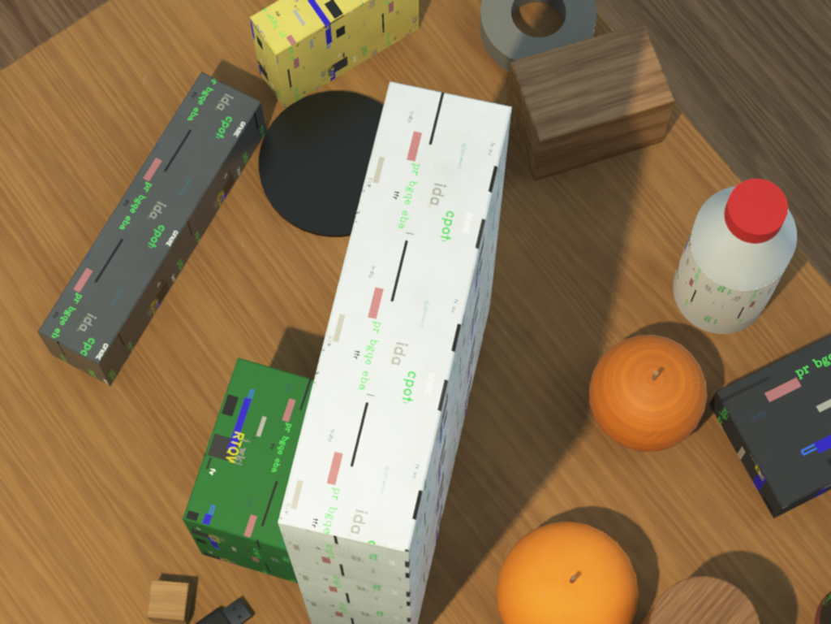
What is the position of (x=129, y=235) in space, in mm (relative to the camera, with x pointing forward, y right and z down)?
(1069, -156, -42)

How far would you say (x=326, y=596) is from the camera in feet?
3.063

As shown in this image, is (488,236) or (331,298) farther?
(331,298)

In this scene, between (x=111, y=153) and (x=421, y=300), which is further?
(x=111, y=153)

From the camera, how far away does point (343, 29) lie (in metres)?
1.093

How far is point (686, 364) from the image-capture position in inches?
40.81

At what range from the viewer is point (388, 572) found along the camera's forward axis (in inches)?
32.85

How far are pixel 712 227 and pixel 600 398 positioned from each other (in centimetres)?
11.0

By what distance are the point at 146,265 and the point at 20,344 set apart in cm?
9.2

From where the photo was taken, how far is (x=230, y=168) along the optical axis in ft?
3.616

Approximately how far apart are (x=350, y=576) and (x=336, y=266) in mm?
283

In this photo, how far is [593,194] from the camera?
1.122m

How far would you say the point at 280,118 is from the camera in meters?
1.133

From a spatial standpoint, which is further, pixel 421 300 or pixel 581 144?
pixel 581 144

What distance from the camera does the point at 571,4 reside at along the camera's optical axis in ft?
3.734

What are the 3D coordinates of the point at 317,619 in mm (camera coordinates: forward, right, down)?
(1010, -50, 158)

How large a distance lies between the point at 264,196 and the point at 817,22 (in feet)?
3.570

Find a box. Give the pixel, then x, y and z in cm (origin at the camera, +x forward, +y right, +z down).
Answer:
(398, 361), at (80.4, -0.7, 2.0)
